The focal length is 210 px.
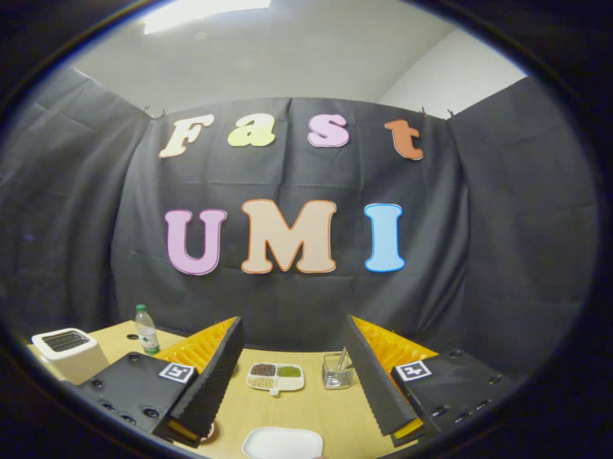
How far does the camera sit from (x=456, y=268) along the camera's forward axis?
717 millimetres

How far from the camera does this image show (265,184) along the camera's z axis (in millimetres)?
798

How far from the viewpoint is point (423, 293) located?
2.364ft

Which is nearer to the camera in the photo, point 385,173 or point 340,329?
point 340,329

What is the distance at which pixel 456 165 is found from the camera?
78.3 cm

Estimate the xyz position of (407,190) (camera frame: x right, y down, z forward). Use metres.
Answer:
(0.424, -0.193, 0.799)

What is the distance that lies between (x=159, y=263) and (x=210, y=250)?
27.3cm

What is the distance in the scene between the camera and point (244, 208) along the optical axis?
0.77 meters

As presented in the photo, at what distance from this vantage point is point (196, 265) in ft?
2.41

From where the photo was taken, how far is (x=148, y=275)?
716 mm

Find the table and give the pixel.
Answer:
(300, 408)

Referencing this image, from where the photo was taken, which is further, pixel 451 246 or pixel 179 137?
pixel 179 137

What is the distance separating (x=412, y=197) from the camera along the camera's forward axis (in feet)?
2.61

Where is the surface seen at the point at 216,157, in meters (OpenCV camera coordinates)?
(-0.398, -0.378, 0.827)

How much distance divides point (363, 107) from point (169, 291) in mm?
1370

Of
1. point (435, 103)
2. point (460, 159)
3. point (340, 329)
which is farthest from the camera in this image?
point (435, 103)

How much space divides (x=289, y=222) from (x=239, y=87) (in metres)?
1.66

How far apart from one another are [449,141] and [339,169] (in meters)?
0.67
